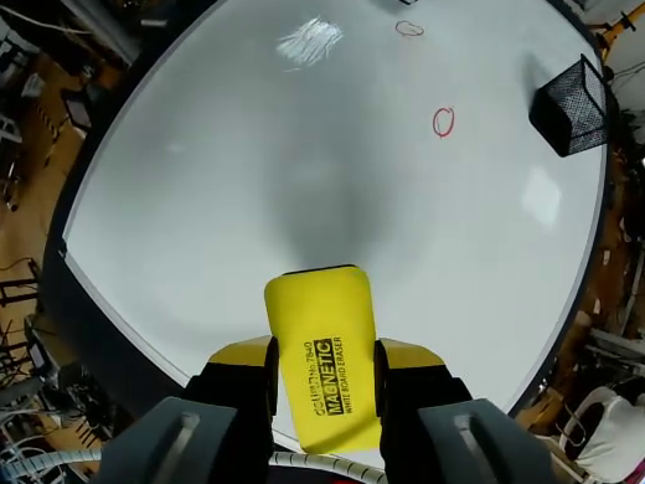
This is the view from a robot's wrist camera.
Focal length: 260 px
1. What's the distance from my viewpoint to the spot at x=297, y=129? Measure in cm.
21 centimetres
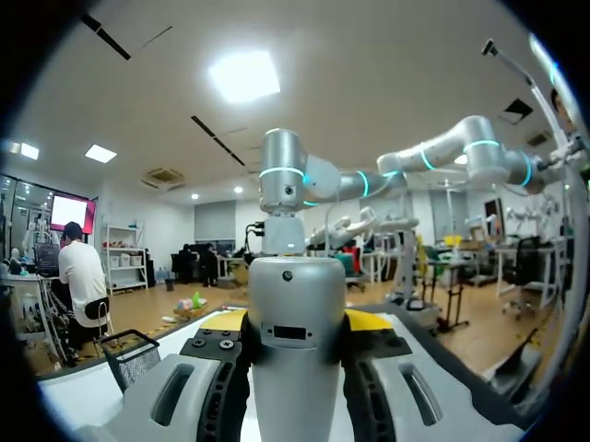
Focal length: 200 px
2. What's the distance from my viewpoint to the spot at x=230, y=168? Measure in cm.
369 centimetres
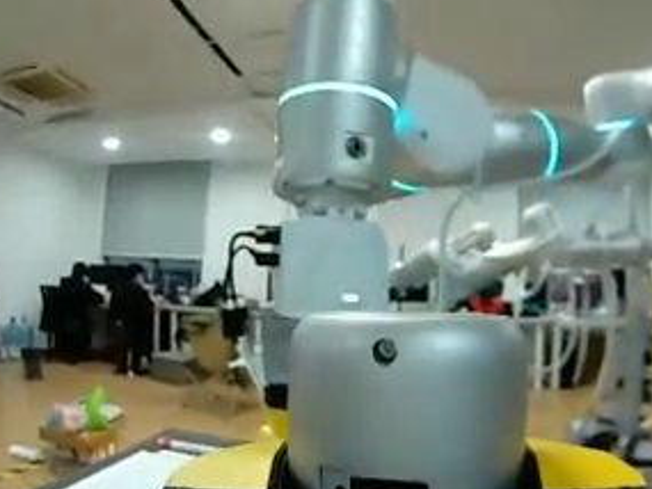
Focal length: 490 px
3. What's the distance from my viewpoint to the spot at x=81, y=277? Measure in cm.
527 centimetres
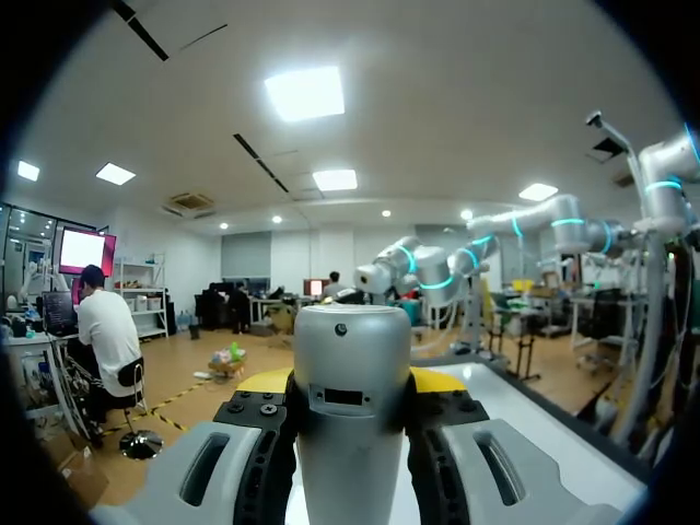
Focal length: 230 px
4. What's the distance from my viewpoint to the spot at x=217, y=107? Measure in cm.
141 centimetres
